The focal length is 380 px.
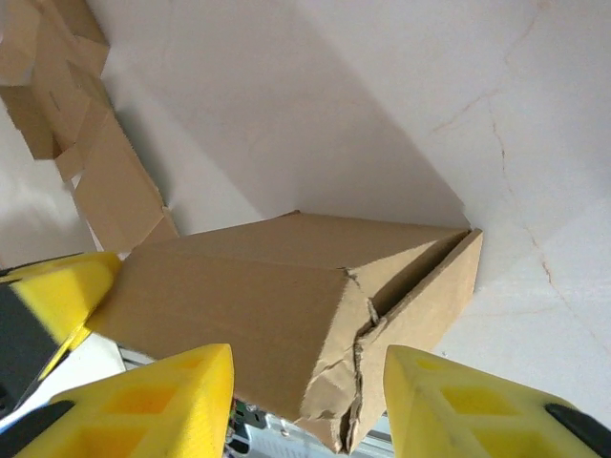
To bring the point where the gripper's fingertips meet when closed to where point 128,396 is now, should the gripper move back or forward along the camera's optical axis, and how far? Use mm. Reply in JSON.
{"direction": "back", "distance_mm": 23}

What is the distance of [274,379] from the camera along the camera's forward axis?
0.122 meters

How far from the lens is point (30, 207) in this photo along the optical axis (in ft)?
2.156

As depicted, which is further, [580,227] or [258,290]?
[580,227]

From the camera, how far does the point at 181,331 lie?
0.508 feet

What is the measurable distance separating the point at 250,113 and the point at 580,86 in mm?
242

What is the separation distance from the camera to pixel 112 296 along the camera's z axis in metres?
0.195

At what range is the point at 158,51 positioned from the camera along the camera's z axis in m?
0.395

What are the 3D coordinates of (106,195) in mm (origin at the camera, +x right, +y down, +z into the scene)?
(-288, -50, 545)

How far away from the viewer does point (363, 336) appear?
5.40 inches

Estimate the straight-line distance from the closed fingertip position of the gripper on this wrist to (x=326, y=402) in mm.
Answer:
40

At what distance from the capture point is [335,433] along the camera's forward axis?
138mm

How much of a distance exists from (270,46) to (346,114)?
8.9 cm

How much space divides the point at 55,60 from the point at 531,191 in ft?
2.088

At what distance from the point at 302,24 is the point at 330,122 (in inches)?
2.97

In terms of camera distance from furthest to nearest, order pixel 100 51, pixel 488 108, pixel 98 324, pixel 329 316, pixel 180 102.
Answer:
pixel 100 51
pixel 180 102
pixel 488 108
pixel 98 324
pixel 329 316

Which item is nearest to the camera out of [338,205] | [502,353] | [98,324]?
[98,324]

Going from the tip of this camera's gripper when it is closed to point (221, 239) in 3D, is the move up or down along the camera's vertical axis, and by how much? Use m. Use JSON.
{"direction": "up", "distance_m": 0.028}

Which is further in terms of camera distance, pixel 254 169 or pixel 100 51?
pixel 100 51

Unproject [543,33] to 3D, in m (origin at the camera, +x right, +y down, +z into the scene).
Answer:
(0.125, -0.101, 0.193)

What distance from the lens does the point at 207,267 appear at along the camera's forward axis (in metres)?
0.168

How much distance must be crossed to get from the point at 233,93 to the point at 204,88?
4.1cm

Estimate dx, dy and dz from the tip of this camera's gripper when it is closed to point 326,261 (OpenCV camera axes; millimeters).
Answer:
(8, -21, 52)

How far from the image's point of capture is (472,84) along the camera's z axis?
0.722 feet

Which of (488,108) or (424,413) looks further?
(488,108)

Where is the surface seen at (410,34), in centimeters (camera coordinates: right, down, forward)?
(6.7, -12.2, 23.4)

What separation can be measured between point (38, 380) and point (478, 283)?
0.259m
